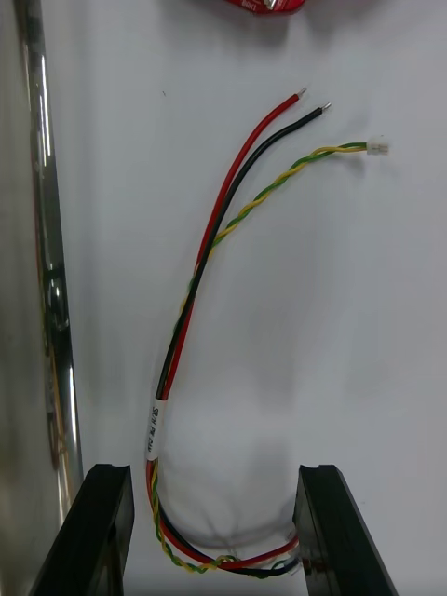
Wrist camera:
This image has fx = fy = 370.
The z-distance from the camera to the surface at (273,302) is 11.6 centimetres.
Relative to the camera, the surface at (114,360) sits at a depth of 12.2 centimetres.
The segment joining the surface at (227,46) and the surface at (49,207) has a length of 6.8 centimetres.
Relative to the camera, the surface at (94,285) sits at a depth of 11.6 centimetres.
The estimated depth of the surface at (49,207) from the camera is 10.8 centimetres.
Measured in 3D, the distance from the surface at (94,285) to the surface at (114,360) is 2.6 centimetres.
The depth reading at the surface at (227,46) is 9.9 centimetres.
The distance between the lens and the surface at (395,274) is 11.4 centimetres.
